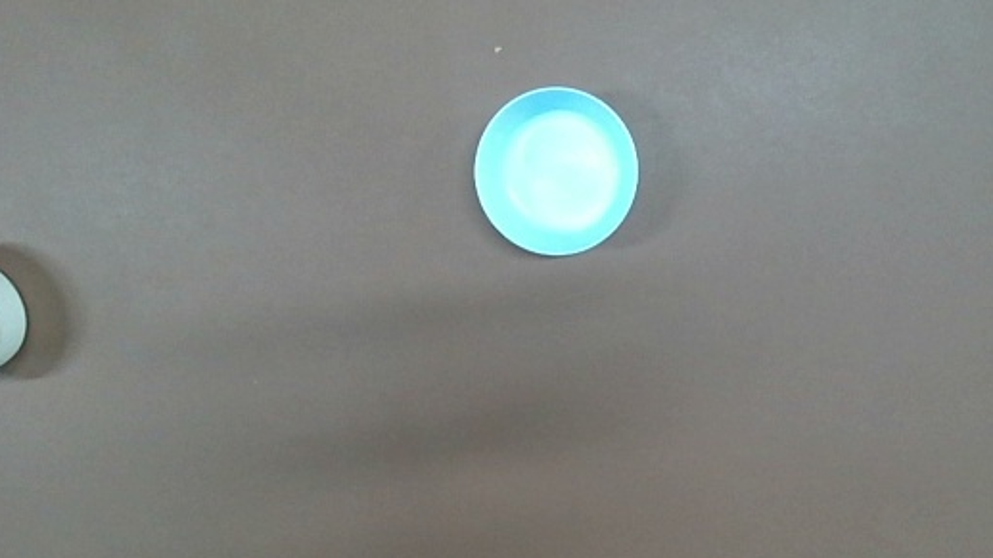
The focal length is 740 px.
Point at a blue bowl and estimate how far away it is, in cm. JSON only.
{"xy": [556, 165], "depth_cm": 57.1}
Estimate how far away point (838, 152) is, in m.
0.560
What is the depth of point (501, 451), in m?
0.630
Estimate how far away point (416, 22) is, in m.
0.563
